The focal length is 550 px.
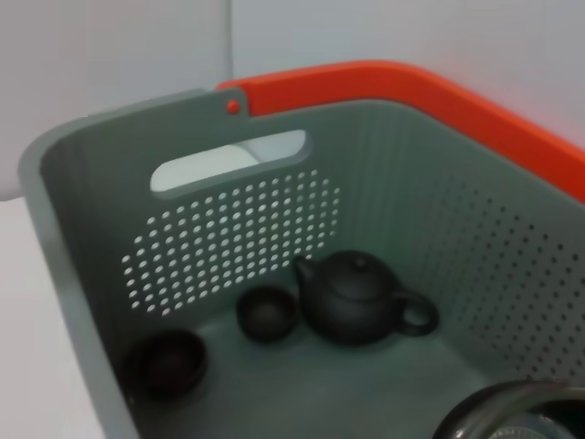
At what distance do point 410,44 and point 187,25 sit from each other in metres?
0.272

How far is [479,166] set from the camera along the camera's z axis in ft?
1.170

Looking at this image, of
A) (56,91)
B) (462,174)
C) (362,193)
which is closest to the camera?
(462,174)

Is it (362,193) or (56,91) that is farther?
(56,91)

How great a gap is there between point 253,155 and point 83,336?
0.448 meters

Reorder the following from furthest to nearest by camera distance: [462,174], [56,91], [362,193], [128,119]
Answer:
[56,91], [362,193], [462,174], [128,119]

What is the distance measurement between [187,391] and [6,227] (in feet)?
0.875

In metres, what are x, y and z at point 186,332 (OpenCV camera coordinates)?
(-0.083, 0.082, 0.413)

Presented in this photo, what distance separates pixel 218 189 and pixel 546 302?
0.222 metres

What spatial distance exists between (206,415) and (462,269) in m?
0.208

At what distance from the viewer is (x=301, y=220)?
0.435m

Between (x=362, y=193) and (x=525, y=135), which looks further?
(x=362, y=193)

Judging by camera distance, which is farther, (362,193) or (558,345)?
(362,193)

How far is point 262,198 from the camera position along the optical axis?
1.325 feet

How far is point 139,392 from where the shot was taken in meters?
0.393

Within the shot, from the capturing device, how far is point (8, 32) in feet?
1.565

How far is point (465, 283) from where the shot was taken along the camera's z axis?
0.401 metres

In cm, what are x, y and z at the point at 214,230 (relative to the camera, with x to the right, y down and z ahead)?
(-6.0, 0.6, 39.4)

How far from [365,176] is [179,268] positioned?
0.506ft

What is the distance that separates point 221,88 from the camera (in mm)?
342

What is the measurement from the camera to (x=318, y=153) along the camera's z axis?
0.402 metres

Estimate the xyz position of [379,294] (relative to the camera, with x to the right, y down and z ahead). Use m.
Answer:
(0.062, 0.055, 0.422)

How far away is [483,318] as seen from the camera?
399mm
